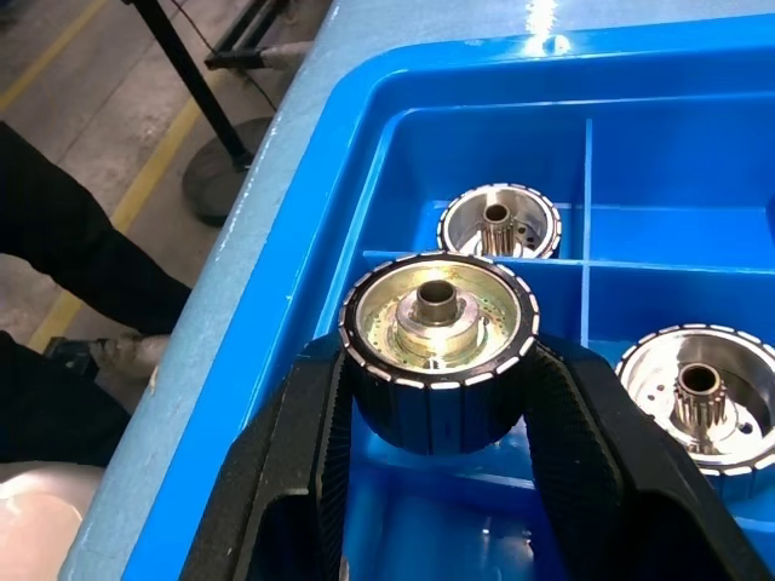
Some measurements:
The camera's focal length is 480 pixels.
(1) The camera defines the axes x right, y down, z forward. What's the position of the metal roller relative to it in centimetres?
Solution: (1.1, 0.6, 8.3)
